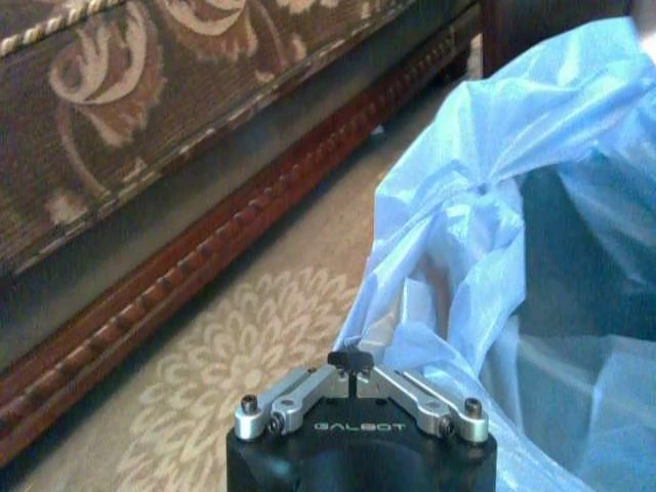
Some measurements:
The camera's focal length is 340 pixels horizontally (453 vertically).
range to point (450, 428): 12.3 centimeters
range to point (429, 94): 112.5 centimeters
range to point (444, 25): 103.9 centimeters
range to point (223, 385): 53.9 centimeters
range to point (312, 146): 74.2 centimeters
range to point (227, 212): 62.6 centimeters
